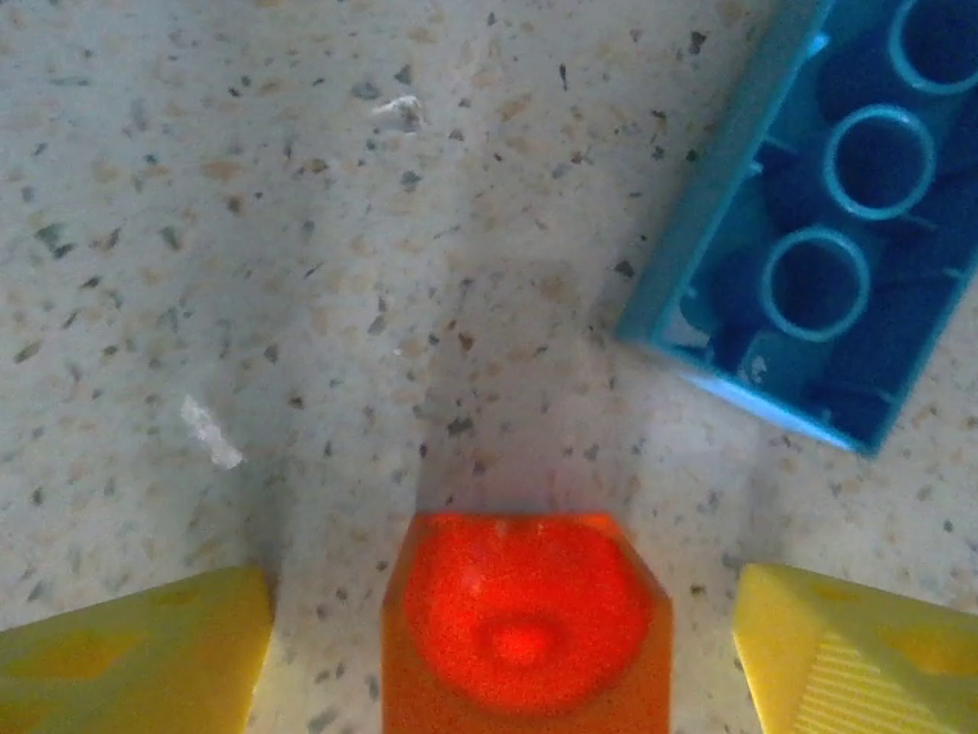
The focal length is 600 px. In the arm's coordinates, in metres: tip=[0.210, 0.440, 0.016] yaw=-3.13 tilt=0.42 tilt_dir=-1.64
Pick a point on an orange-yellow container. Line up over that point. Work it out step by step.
Orange-yellow container: pixel (527, 623)
Spot straight below the gripper: (500, 595)
Gap right in the image ≈ 0.003 m
Gap up in the image ≈ 0.003 m
Image right, in the arm's axes = (cos(yaw), sin(yaw)) = (cos(-3.13), sin(-3.13)) = (-1.000, -0.012)
Image up, in the arm's axes = (-sin(yaw), cos(yaw)) = (0.012, -1.000)
Move = gap right × image right + gap up × image up = 0.003 × (-1.000, -0.012) + 0.003 × (0.012, -1.000) = (-0.003, -0.003) m
Goal = tip + move = (0.210, 0.440) + (-0.003, -0.003) = (0.207, 0.437) m
Length of the move = √((-0.003)² + (-0.003)²) = 0.004 m
Lined up to begin with (within 0.02 m)? 0.004 < 0.02, so yes
